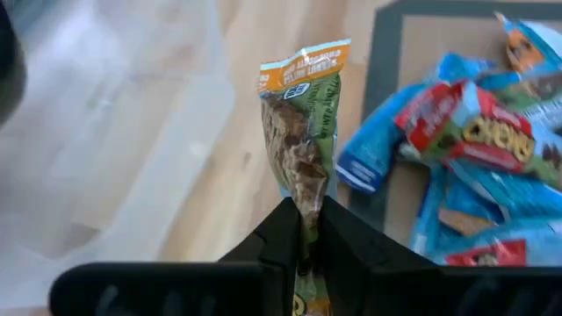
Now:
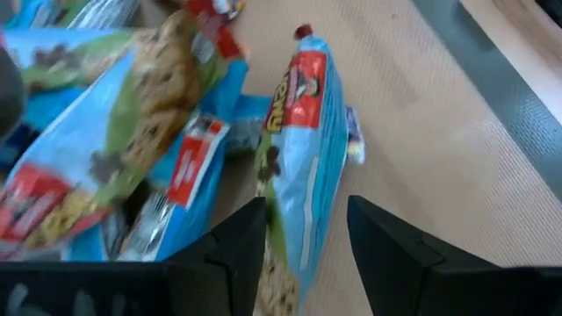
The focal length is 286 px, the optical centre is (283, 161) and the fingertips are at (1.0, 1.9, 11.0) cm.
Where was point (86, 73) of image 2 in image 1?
[558, 176]
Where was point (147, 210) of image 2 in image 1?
out of view
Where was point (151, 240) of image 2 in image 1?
out of view
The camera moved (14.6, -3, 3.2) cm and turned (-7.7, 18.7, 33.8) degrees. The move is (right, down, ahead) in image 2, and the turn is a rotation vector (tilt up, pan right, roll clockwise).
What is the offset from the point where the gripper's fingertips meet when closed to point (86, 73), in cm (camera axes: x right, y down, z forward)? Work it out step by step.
Same point in image 1: (558, 176)
Lens distortion: small
Corrected for the turn = (558, 176) rotated by (7.7, -18.7, -33.8) degrees = (387, 35)
Disparity in x = 387 - 86 = 301 px
Pixels from centre = 387 - 283 = 104 px
Depth = (focal length * move right - pixels from centre * move ahead) / disparity = (286 * 14.6 - 104 * 3.2) / 301 = (4175.6 - 332.8) / 301 = 3842.8 / 301 = 12.8 cm
Right of the camera ≈ -9.0 cm
Down from the camera ≈ -4.0 cm
Offset = (right, down, depth) - fingertips = (-9.0, -4.0, 12.8) - (1.0, 1.9, 11.0) = (-10.0, -5.9, 1.8) cm
Between the fingers? no
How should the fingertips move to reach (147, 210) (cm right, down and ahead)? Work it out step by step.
Same point in image 1: out of view, so can't triangulate
Estimated depth ≈ 12.3 cm
Right of the camera = (x - centre x) * depth / focal length = (147 - 283) * 12.3 / 286 = -5.8 cm
Down from the camera = (y - centre y) * depth / focal length = (210 - 161) * 12.3 / 286 = 2.1 cm
Offset = (right, down, depth) - fingertips = (-5.8, 2.1, 12.3) - (1.0, 1.9, 11.0) = (-6.8, 0.2, 1.3) cm
Between the fingers? no
